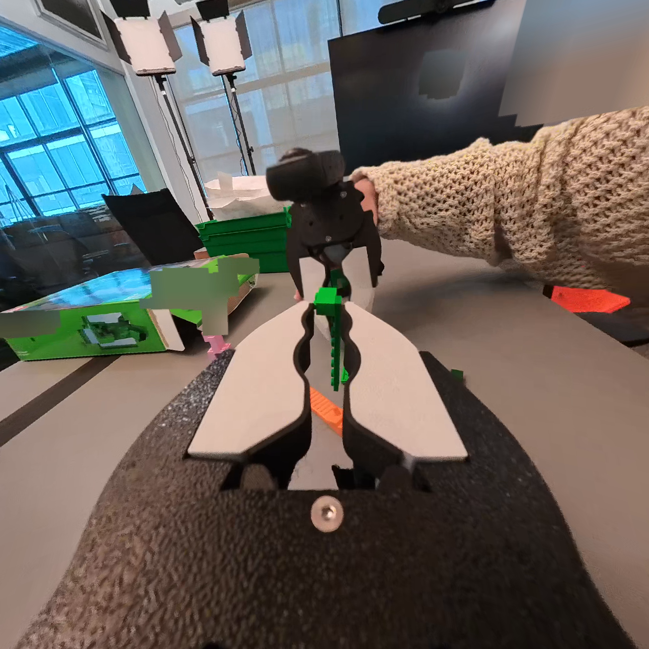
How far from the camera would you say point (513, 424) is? roughly 18.7 centimetres
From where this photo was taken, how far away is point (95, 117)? roughly 366.0 centimetres
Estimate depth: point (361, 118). roughly 238.5 centimetres
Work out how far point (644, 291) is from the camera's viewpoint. roughly 29.4 centimetres
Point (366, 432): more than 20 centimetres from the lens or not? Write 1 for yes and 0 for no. 0
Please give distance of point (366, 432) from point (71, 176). roughly 589.7 centimetres
